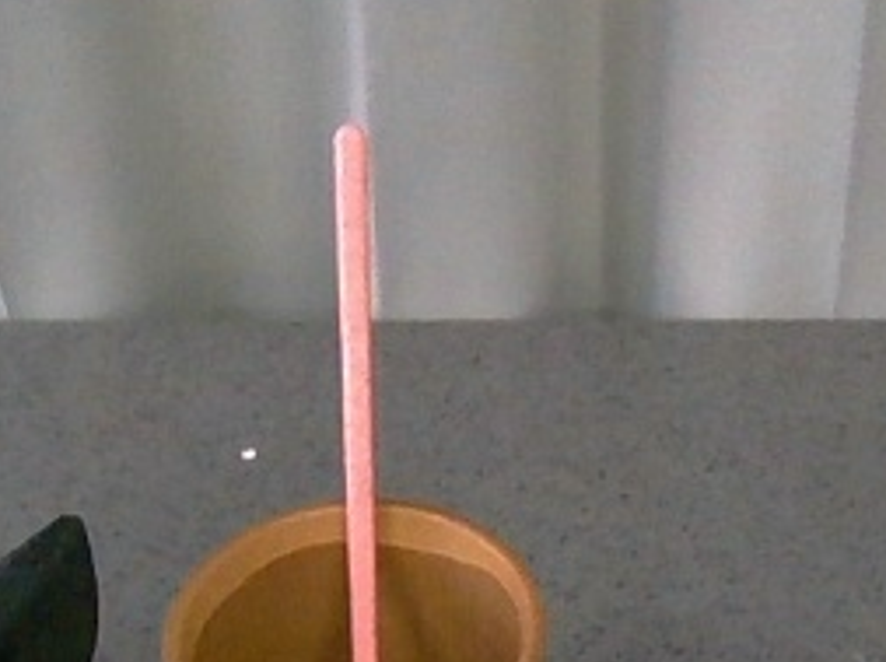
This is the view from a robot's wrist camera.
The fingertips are 279 mm off the work surface.
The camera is 349 mm above the work surface.
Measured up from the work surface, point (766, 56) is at 128 mm.
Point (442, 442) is 0 mm above the work surface.
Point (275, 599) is 115 mm above the work surface.
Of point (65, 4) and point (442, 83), point (442, 83) is lower.
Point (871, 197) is 63 mm above the work surface.
